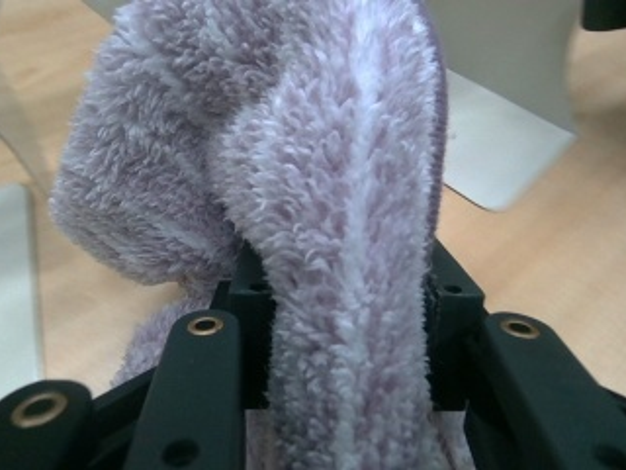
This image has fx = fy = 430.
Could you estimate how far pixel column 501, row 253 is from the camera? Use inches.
7.3 inches from the camera.
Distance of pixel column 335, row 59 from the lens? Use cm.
Depth: 7.1 centimetres.
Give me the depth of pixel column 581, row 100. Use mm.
263 millimetres, roughly.
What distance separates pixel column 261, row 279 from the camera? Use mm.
About 80 millimetres.
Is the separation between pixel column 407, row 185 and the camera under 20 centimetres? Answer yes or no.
yes
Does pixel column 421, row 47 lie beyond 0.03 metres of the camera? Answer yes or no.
yes
